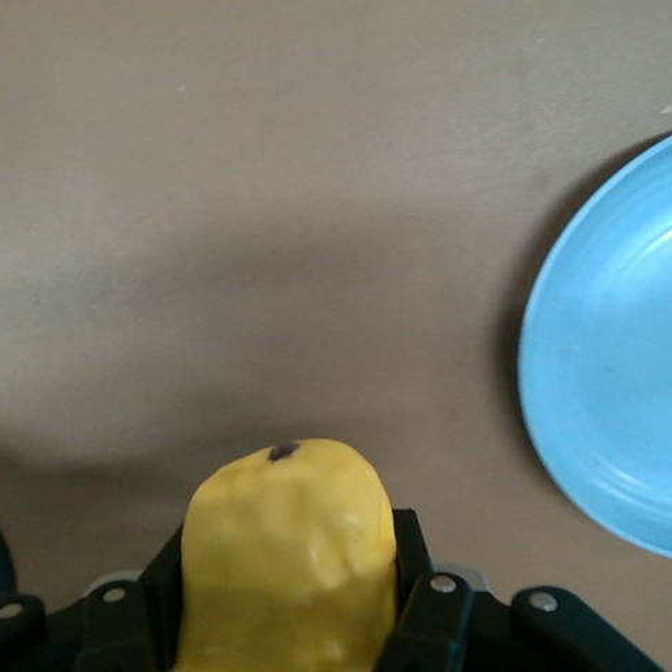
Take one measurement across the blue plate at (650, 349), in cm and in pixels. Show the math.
True size ≈ 17.9 cm
Opposite edges: (649, 150), (649, 548)
Size in the image = 548 − 150 = 398 px
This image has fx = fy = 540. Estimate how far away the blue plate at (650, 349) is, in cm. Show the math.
Distance from the camera = focal length × true size / size in the image = 540 × 17.9 / 398 = 24.3 cm
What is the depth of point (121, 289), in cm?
26.5
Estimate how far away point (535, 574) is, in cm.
27.7
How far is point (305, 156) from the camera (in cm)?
24.0
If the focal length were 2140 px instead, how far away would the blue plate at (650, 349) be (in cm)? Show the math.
Distance from the camera = focal length × true size / size in the image = 2140 × 17.9 / 398 = 96.2 cm
